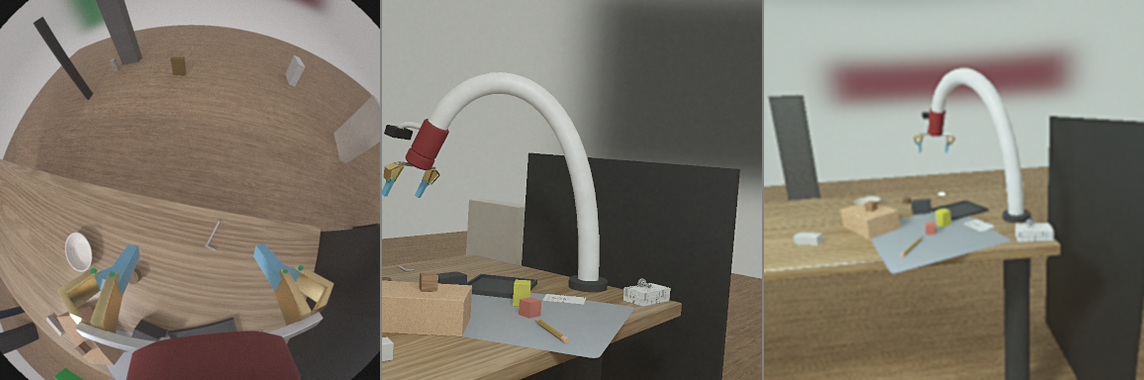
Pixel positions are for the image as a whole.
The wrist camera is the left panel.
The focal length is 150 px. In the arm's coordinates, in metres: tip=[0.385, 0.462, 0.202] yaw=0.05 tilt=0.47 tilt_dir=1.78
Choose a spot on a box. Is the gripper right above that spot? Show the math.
Box: pixel (148, 331)
Where the gripper would land: (199, 239)
Error right in the image ≈ -0.101 m
Error up in the image ≈ -0.210 m
Image right, in the arm's axes = (cos(yaw), sin(yaw)) = (cos(0.05), sin(0.05)) = (0.999, 0.050)
Image up, in the arm's axes = (-sin(yaw), cos(yaw)) = (-0.050, 0.999)
Move = error right * image right + error up * image up = -0.101 * (0.999, 0.050) + (-0.210) * (-0.050, 0.999) = (-0.090, -0.215) m
Target = tip + move = (0.385, 0.462) + (-0.090, -0.215) = (0.295, 0.247) m
Distance to move = sqrt((-0.090)^2 + (-0.215)^2) = 0.233 m
Lined up (within 0.02 m)? 0.233 >= 0.02, so no
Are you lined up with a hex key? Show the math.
Hex key: pixel (211, 236)
Where the gripper would land: (199, 239)
Error right in the image ≈ 0.024 m
Error up in the image ≈ 0.006 m
Image right, in the arm's axes = (cos(yaw), sin(yaw)) = (cos(0.05), sin(0.05)) = (0.999, 0.050)
Image up, in the arm's axes = (-sin(yaw), cos(yaw)) = (-0.050, 0.999)
Move = error right * image right + error up * image up = 0.024 * (0.999, 0.050) + 0.006 * (-0.050, 0.999) = (0.024, 0.007) m
Target = tip + move = (0.385, 0.462) + (0.024, 0.007) = (0.409, 0.469) m
Distance to move = sqrt(0.024^2 + 0.007^2) = 0.025 m
Lined up (within 0.02 m)? 0.025 >= 0.02, so no
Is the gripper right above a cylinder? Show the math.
Cylinder: pixel (135, 277)
Where the gripper would land: (199, 239)
Error right in the image ≈ -0.126 m
Error up in the image ≈ -0.084 m
Image right, in the arm's axes = (cos(yaw), sin(yaw)) = (cos(0.05), sin(0.05)) = (0.999, 0.050)
Image up, in the arm's axes = (-sin(yaw), cos(yaw)) = (-0.050, 0.999)
Move = error right * image right + error up * image up = -0.126 * (0.999, 0.050) + (-0.084) * (-0.050, 0.999) = (-0.122, -0.090) m
Target = tip + move = (0.385, 0.462) + (-0.122, -0.090) = (0.263, 0.372) m
Distance to move = sqrt((-0.122)^2 + (-0.090)^2) = 0.152 m
Lined up (within 0.02 m)? 0.152 >= 0.02, so no
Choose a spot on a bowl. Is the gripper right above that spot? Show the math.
Bowl: pixel (78, 251)
Where the gripper would land: (199, 239)
Error right in the image ≈ -0.299 m
Error up in the image ≈ -0.058 m
Image right, in the arm's axes = (cos(yaw), sin(yaw)) = (cos(0.05), sin(0.05)) = (0.999, 0.050)
Image up, in the arm's axes = (-sin(yaw), cos(yaw)) = (-0.050, 0.999)
Move = error right * image right + error up * image up = -0.299 * (0.999, 0.050) + (-0.058) * (-0.050, 0.999) = (-0.296, -0.073) m
Target = tip + move = (0.385, 0.462) + (-0.296, -0.073) = (0.089, 0.389) m
Distance to move = sqrt((-0.296)^2 + (-0.073)^2) = 0.305 m
Lined up (within 0.02 m)? 0.305 >= 0.02, so no
